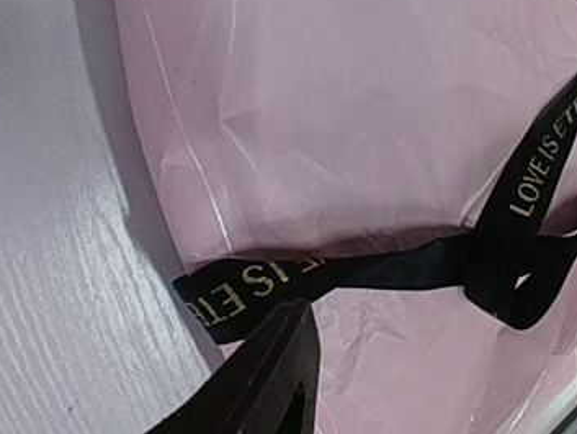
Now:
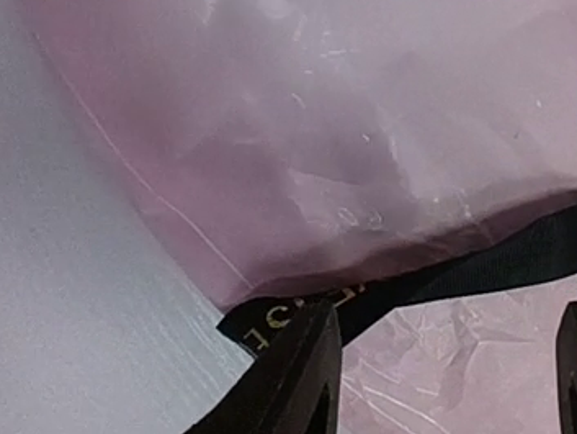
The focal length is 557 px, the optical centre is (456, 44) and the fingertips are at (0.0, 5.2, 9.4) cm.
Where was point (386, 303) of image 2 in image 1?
[330, 281]
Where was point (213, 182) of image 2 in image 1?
[232, 147]
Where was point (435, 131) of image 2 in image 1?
[387, 150]
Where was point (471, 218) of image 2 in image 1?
[393, 225]
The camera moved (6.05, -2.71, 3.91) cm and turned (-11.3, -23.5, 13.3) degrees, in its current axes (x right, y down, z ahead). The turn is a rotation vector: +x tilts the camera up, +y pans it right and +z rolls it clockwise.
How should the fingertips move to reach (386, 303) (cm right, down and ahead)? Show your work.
Match in image 1: (330, 281)
Lens distortion: large, but it has little effect on this depth
Corrected for the turn = (330, 281) rotated by (11.3, 23.5, -13.3) degrees = (604, 156)
Disparity in x = 604 - 386 = 218 px
Pixels from centre = 604 - 456 = 148 px
Depth = (focal length * move right - pixels from centre * move ahead) / disparity = (557 * 6.05 - 148 * 3.91) / 218 = (3369.85 - 578.68) / 218 = 2791.17 / 218 = 12.8 cm
Right of the camera ≈ -1.7 cm
Down from the camera ≈ 6.4 cm
From the fingertips = (right, down, depth) - fingertips = (-1.7, 6.4, 12.8) - (0.0, 5.2, 9.4) = (-1.7, 1.2, 3.4) cm
Would closing now pinch that exact spot? no
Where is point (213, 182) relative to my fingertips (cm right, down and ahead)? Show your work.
Match in image 1: (232, 147)
Lens distortion: large, but it has little effect on this depth
Corrected for the turn = (232, 147) rotated by (11.3, 23.5, -13.3) degrees = (487, 51)
Disparity in x = 487 - 213 = 274 px
Pixels from centre = 487 - 456 = 31 px
Depth = (focal length * move right - pixels from centre * move ahead) / disparity = (557 * 6.05 - 31 * 3.91) / 274 = (3369.85 - 121.21) / 274 = 3248.64 / 274 = 11.9 cm
Right of the camera ≈ -5.7 cm
Down from the camera ≈ 3.2 cm
From the fingertips = (right, down, depth) - fingertips = (-5.7, 3.2, 11.9) - (0.0, 5.2, 9.4) = (-5.7, -2.0, 2.5) cm
Would closing now pinch that exact spot? no
